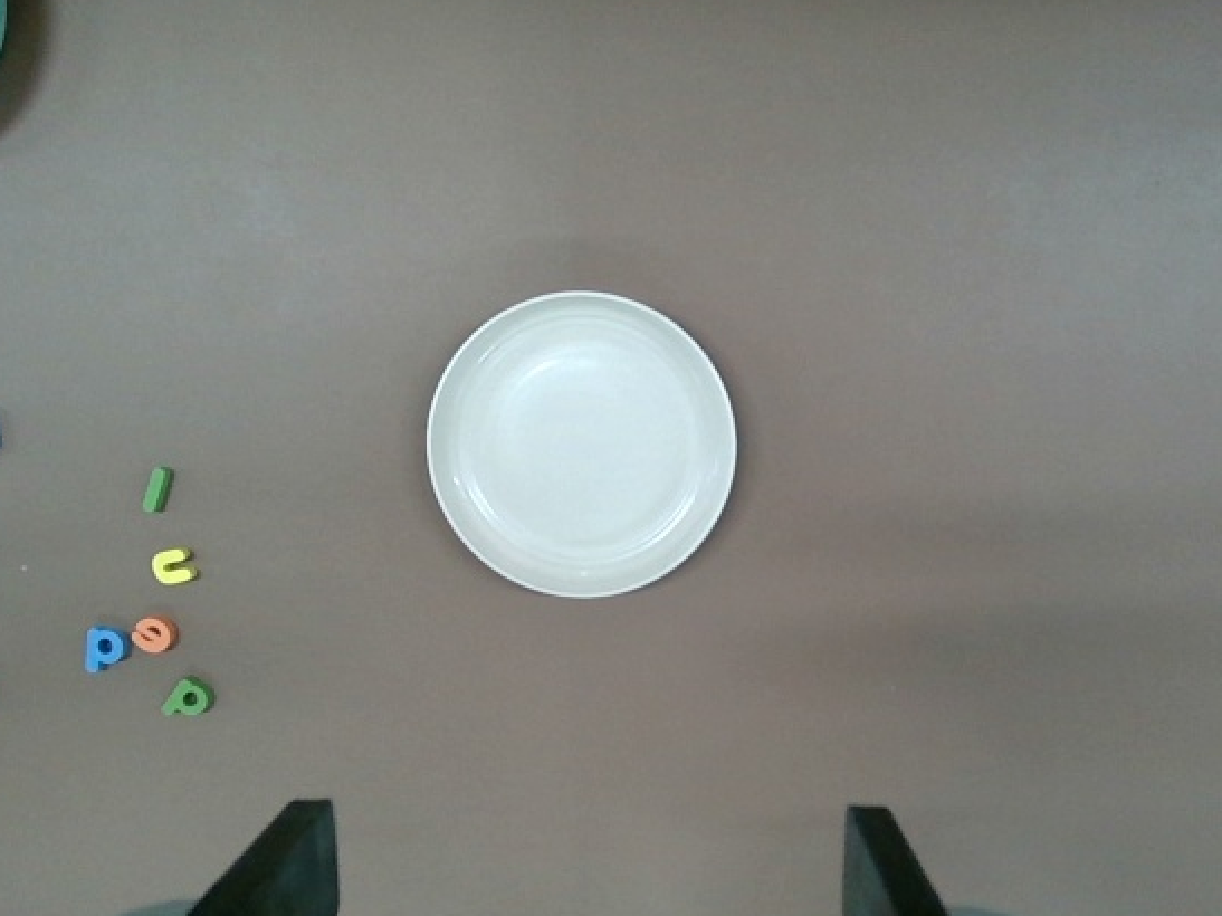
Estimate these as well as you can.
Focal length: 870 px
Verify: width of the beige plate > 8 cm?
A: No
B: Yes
B
